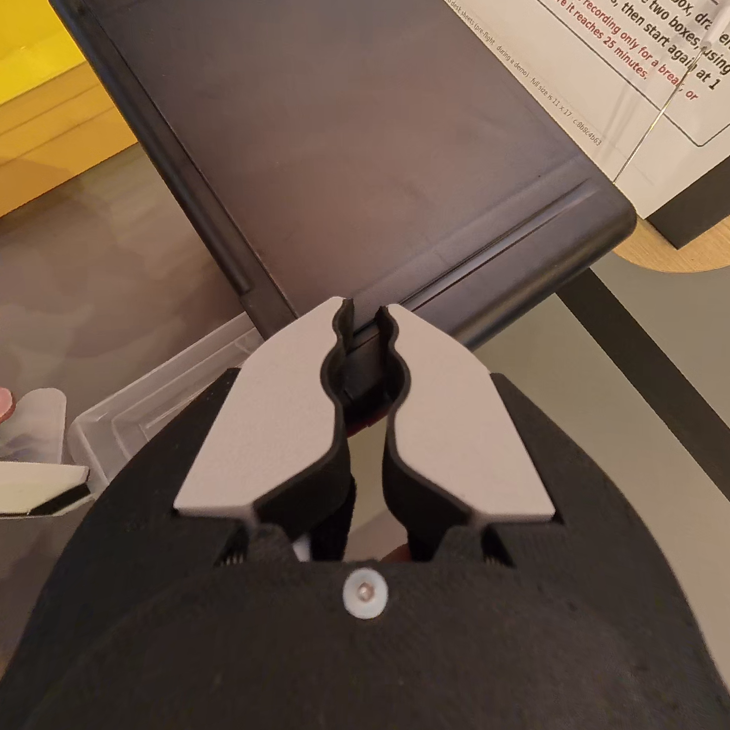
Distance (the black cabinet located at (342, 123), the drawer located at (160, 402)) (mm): 257
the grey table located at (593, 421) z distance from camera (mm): 356
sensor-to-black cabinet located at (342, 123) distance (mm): 157
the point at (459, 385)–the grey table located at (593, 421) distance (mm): 331
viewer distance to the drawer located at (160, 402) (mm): 308
